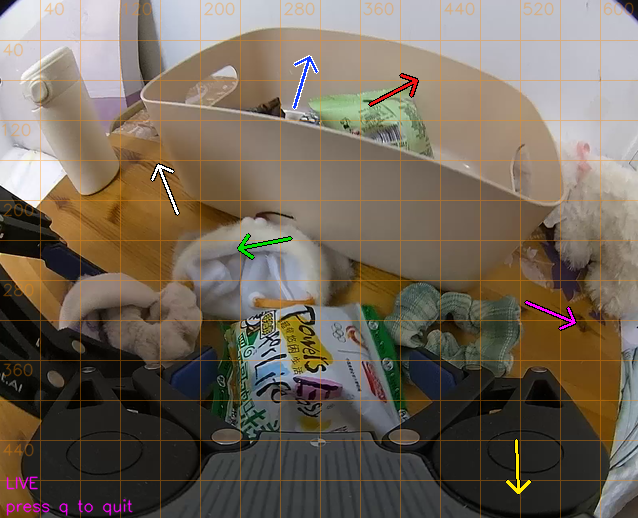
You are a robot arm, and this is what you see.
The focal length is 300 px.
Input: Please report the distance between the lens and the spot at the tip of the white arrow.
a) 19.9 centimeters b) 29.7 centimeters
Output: b)
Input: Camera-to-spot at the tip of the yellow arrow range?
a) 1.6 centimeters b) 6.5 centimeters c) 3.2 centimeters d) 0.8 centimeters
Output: c)
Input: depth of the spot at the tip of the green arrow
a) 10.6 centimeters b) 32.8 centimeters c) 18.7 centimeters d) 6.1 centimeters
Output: c)
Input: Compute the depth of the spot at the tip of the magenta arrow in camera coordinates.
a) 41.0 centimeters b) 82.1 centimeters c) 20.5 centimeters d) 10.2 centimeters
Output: c)
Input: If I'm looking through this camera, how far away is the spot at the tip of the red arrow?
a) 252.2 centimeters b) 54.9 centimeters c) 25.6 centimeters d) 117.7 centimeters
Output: c)
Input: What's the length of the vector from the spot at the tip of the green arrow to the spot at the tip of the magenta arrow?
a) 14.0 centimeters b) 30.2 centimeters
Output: b)
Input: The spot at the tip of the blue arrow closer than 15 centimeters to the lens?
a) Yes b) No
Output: b)
